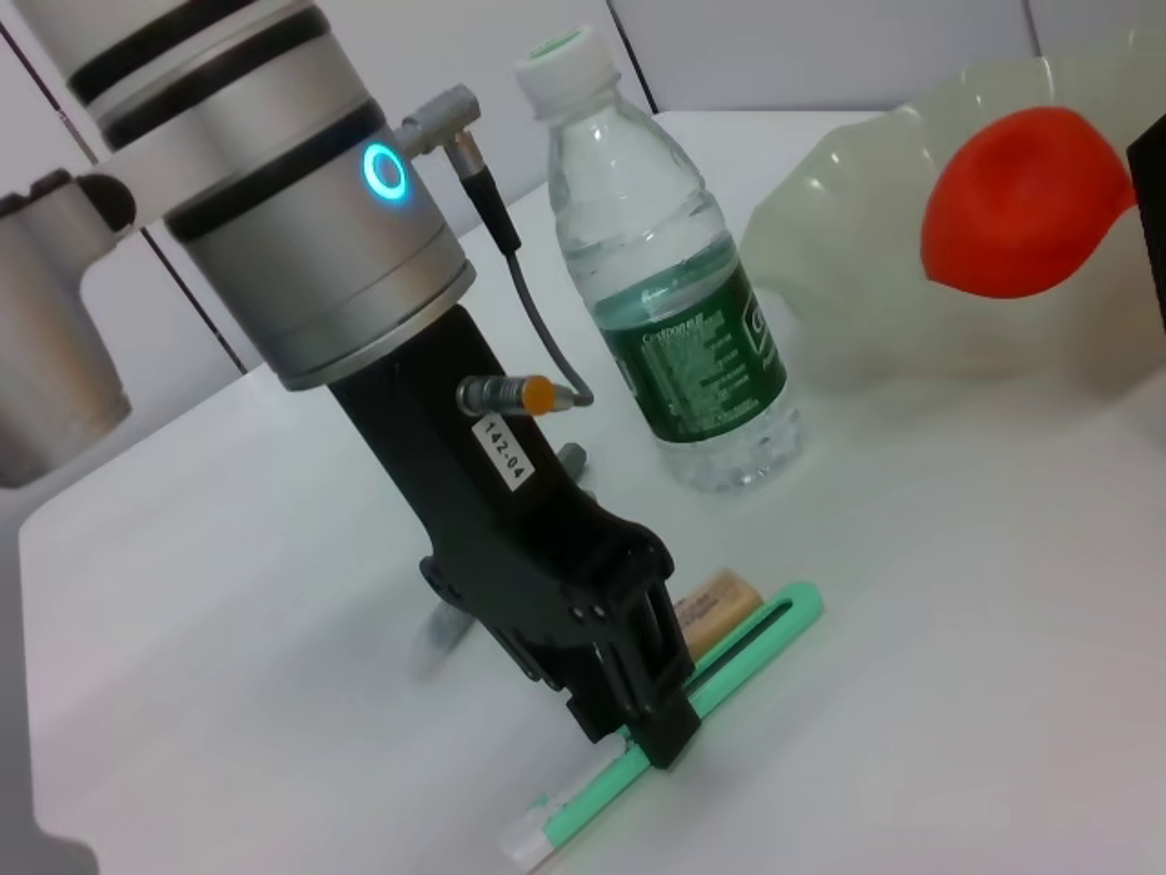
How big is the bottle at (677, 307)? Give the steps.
Actual size ≈ 17.9 cm
Opposite edges: (546, 45), (762, 477)
Size in the image = √((762 - 546)² + (477 - 45)²) = 483 px
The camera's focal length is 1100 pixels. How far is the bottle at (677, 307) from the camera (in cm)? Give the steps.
Distance from the camera = focal length × actual size / size in the image = 1100 × 17.9 / 483 = 40.8 cm
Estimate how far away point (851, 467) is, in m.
0.417
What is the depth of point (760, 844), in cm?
29.9
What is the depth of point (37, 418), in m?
0.217
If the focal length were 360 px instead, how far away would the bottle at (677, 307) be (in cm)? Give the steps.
Distance from the camera = focal length × actual size / size in the image = 360 × 17.9 / 483 = 13.3 cm
